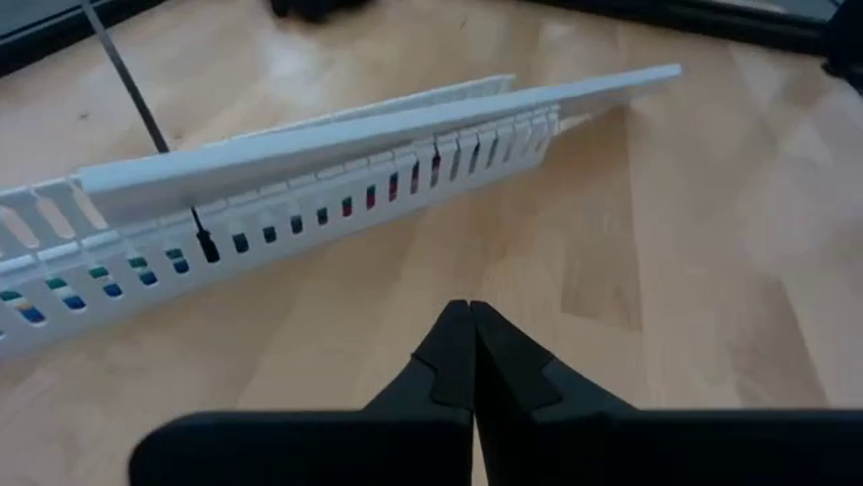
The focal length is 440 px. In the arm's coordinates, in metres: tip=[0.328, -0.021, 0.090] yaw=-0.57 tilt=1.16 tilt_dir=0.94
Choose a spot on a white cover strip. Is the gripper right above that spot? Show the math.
White cover strip: at (364, 130)
Where the gripper would land: (428, 467)
Error right in the picture ≈ -0.042 m
Error up in the picture ≈ 0.118 m
Picture right, in the arm's axes = (cos(yaw), sin(yaw)) = (cos(-0.57), sin(-0.57)) = (0.842, -0.540)
Picture up, in the arm's axes = (-sin(yaw), cos(yaw)) = (0.540, 0.842)
Move = error right * picture right + error up * picture up = -0.042 * (0.842, -0.540) + 0.118 * (0.540, 0.842) = (0.028, 0.122) m
Goal = tip + move = (0.328, -0.021) + (0.028, 0.122) = (0.356, 0.101) m
Length of the move = sqrt(0.028^2 + 0.122^2) = 0.125 m
Lined up (within 0.02 m)? 0.125 >= 0.02, so no
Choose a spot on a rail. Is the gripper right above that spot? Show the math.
Rail: at (202, 243)
Where the gripper would land: (428, 467)
Error right in the picture ≈ -0.115 m
Error up in the picture ≈ 0.088 m
Picture right, in the arm's axes = (cos(yaw), sin(yaw)) = (cos(-0.57), sin(-0.57)) = (0.842, -0.540)
Picture up, in the arm's axes = (-sin(yaw), cos(yaw)) = (0.540, 0.842)
Move = error right * picture right + error up * picture up = -0.115 * (0.842, -0.540) + 0.088 * (0.540, 0.842) = (-0.049, 0.136) m
Goal = tip + move = (0.328, -0.021) + (-0.049, 0.136) = (0.279, 0.115) m
Length of the move = sqrt((-0.049)^2 + 0.136^2) = 0.145 m
Lined up (within 0.02 m)? 0.145 >= 0.02, so no
